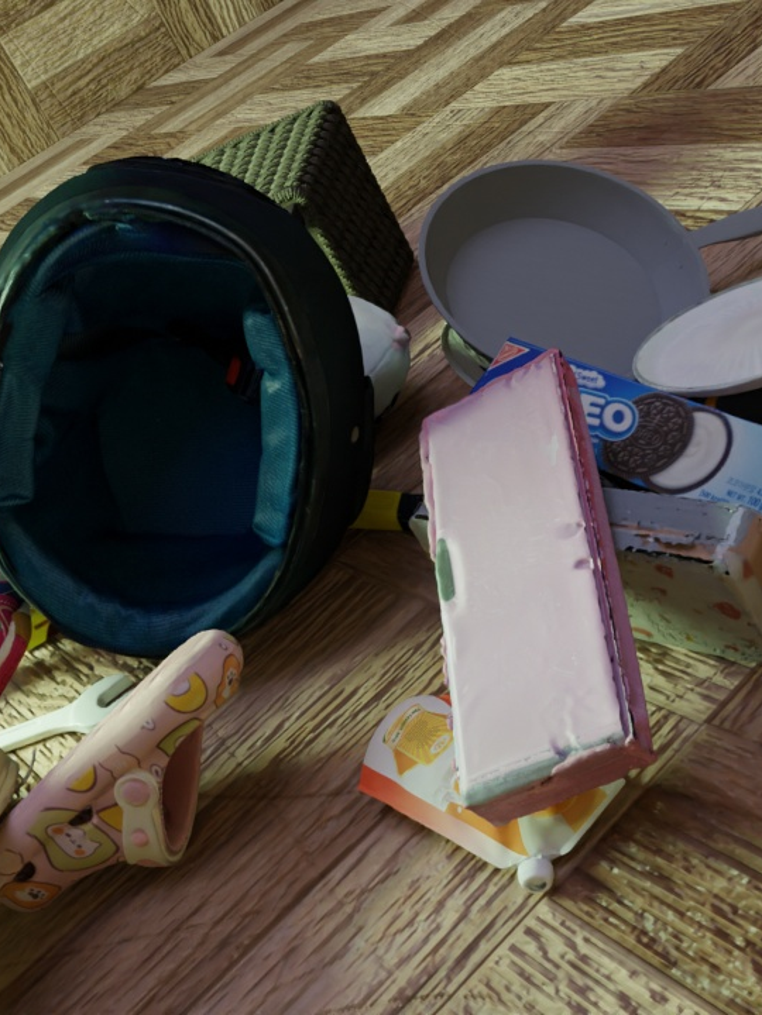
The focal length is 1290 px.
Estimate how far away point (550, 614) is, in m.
0.60
